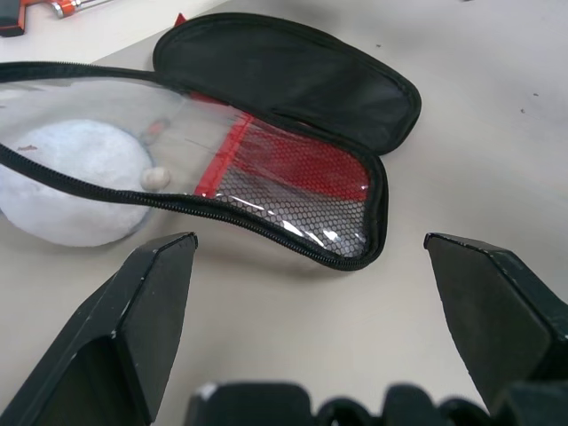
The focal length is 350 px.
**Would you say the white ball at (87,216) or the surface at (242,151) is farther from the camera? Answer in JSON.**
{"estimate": "surface at (242,151)"}

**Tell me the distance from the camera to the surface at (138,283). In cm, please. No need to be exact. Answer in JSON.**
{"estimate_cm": 7}

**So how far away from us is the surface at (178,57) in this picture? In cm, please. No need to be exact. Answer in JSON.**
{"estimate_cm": 34}

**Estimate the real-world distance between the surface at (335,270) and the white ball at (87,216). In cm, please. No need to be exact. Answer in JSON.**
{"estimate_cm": 15}

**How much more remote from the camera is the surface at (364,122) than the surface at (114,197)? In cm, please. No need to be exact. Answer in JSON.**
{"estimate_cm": 13}

